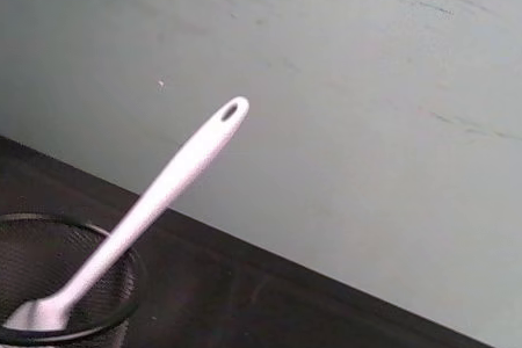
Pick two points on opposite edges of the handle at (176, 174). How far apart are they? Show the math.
True size ≈ 13.3 cm
Opposite edges: (61, 295), (247, 101)
Size in pixels = √((247 − 61)² + (295 − 101)²) = 269 px
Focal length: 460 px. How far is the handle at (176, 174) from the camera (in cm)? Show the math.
Depth = focal length × true size / size in pixels = 460 × 13.3 / 269 = 22.7 cm
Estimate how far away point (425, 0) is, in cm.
60.5
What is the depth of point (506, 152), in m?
0.645
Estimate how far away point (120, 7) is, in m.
0.730
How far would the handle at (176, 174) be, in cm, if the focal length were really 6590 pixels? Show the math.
Depth = focal length × true size / size in pixels = 6590 × 13.3 / 269 = 325.8 cm
